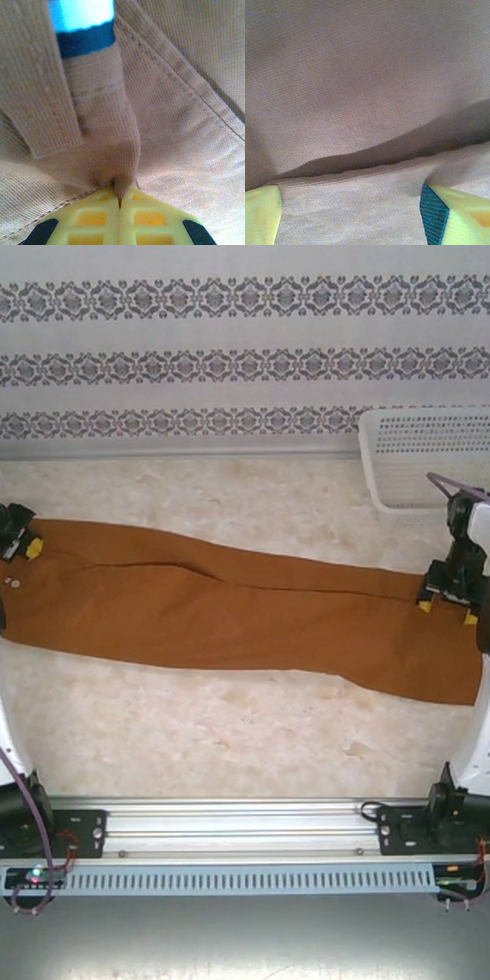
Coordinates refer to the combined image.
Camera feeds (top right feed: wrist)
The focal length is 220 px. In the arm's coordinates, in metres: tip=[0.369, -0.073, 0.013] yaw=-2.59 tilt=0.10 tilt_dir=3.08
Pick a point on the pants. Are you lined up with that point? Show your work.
Pants: at (351, 76)
Spot straight below the gripper: (352, 196)
Gap right in the picture ≈ 0.000 m
Gap up in the picture ≈ 0.050 m
Picture right, in the arm's axes = (cos(yaw), sin(yaw)) = (cos(-2.59), sin(-2.59)) = (-0.852, -0.524)
Picture up, in the arm's axes = (-sin(yaw), cos(yaw)) = (0.524, -0.852)
Move = gap right × picture right + gap up × picture up = 0.000 × (-0.852, -0.524) + 0.050 × (0.524, -0.852) = (0.026, -0.043) m
Target = tip + move = (0.369, -0.073) + (0.026, -0.043) = (0.395, -0.116) m
Distance to move = √(0.026² + (-0.043)²) = 0.050 m
Lined up (within 0.02 m)? 0.050 ≥ 0.02, so no
